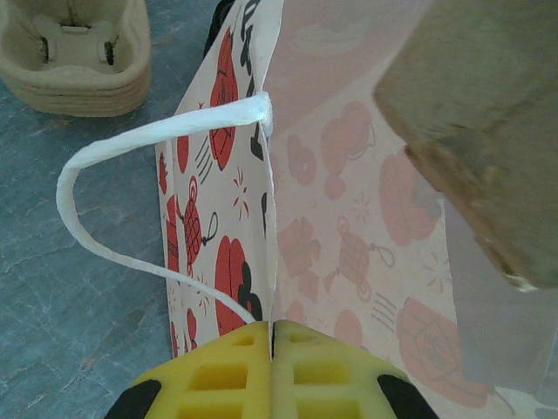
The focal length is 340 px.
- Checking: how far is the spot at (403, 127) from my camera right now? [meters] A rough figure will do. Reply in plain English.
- Seen from the camera, the spot at (403, 127) lies at a depth of 0.09 m.
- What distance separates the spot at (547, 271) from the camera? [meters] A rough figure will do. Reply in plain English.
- The spot at (547, 271) has a depth from the camera of 0.06 m.
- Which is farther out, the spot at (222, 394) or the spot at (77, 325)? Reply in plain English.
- Of the spot at (222, 394) and the spot at (77, 325), the more distant from the viewpoint is the spot at (77, 325).
